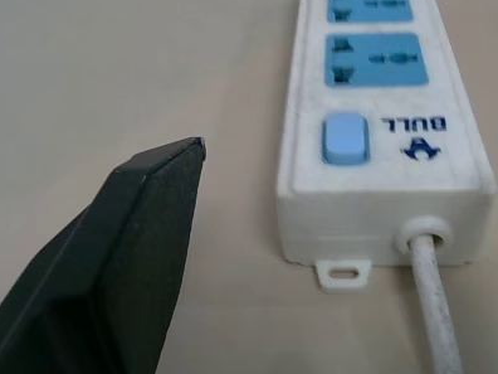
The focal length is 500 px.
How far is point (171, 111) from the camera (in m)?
0.205
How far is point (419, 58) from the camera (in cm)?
16.2
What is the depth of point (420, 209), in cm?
12.5
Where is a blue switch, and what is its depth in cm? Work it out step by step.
Pixel: (345, 129)
Endpoints: (323, 139), (367, 139)
Apparent size = 367 - 323 = 44 px
Physical size: about 1.1 cm
Depth = focal length * physical size / apparent size = 500 * 1.1 / 44 = 12.5 cm
